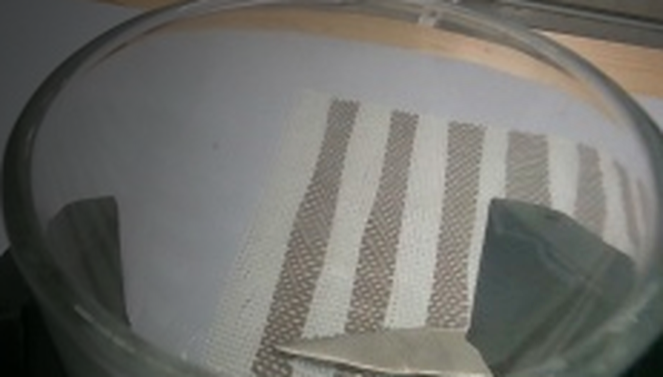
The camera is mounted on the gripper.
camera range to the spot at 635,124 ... 3.3in.
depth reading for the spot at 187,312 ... 6.0in.
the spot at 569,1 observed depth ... 63.0in.
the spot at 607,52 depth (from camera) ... 12.4in.
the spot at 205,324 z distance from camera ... 6.2in.
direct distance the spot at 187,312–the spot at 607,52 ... 9.8in.
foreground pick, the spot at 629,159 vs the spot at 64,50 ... The spot at 629,159.
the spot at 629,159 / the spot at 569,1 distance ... 65.6in.
